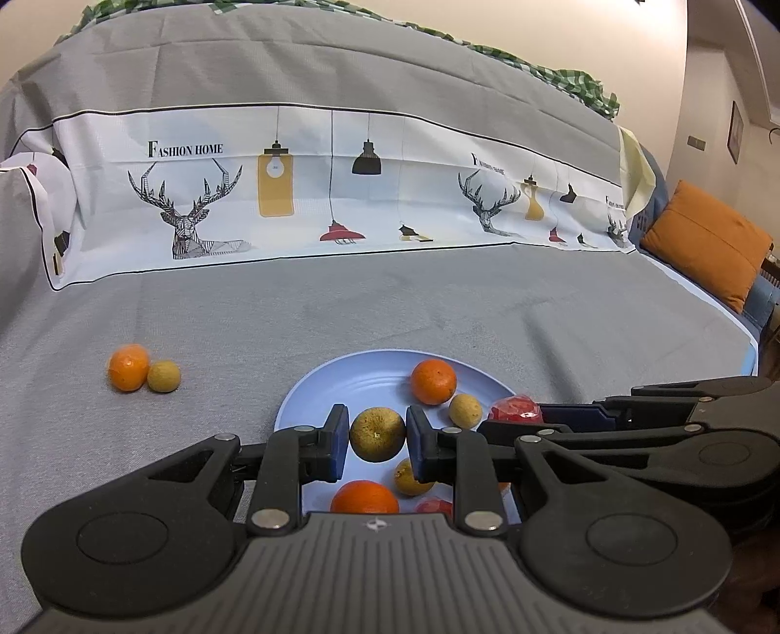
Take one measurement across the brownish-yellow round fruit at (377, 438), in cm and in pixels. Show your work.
Real span ≈ 2.2 cm
Endpoints: (377, 406), (377, 462)
Span in the image = 462 - 406 = 56 px
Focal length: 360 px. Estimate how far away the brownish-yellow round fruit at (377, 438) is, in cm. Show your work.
Distance = focal length · real span / span in the image = 360 · 2.2 / 56 = 14.1 cm
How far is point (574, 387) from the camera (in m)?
0.34
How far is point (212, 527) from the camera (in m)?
0.05
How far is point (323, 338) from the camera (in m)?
0.36
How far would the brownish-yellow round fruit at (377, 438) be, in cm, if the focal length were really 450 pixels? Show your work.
Distance = focal length · real span / span in the image = 450 · 2.2 / 56 = 17.7 cm
